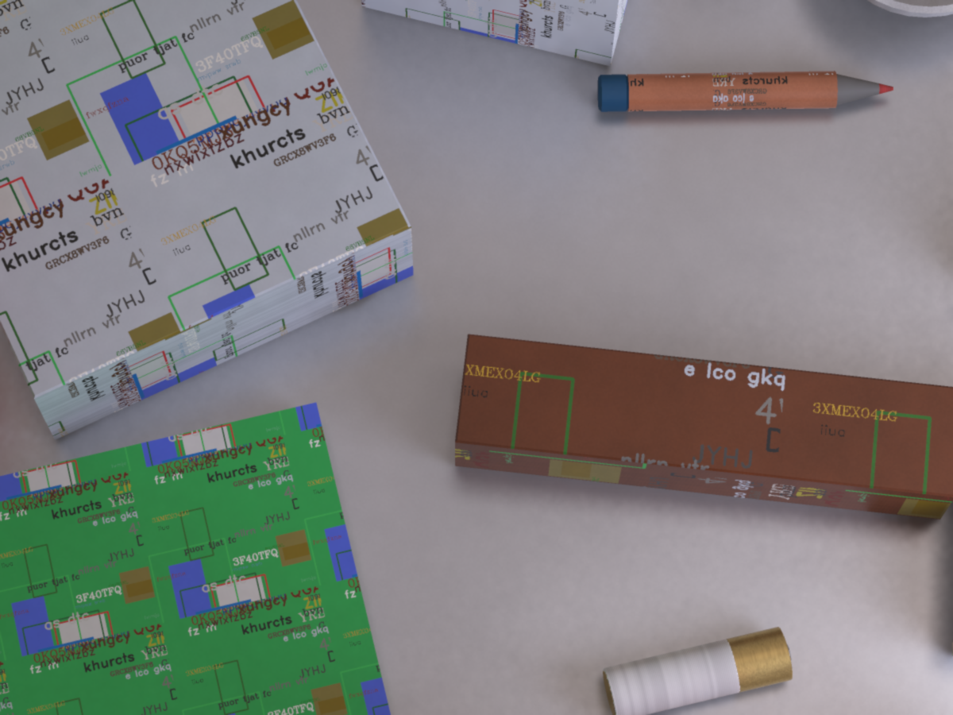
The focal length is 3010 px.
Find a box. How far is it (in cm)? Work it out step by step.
Pixel: (706, 427)
Edge pixels: (701, 492), (715, 360)
Size in pixels = √((715 - 701)² + (492 - 360)²) = 133 px
Actual size ≈ 5.4 cm
Distance from the camera = focal length · actual size / size in pixels = 3010 · 5.4 / 133 = 122.2 cm
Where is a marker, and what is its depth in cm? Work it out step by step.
Pixel: (731, 90)
Edge pixels: (598, 93), (893, 88)
Size in pixels = √((893 - 598)² + (93 - 88)²) = 295 px
Actual size ≈ 12.0 cm
Distance from the camera = focal length · actual size / size in pixels = 3010 · 12.0 / 295 = 122.4 cm
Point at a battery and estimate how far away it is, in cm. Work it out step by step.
Pixel: (698, 673)
Edge pixels: (606, 695), (790, 652)
Size in pixels = √((790 - 606)² + (695 - 652)²) = 189 px
Actual size ≈ 7.2 cm
Distance from the camera = focal length · actual size / size in pixels = 3010 · 7.2 / 189 = 114.7 cm
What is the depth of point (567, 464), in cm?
116.4
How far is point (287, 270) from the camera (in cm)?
114.4
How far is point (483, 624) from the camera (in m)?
1.169
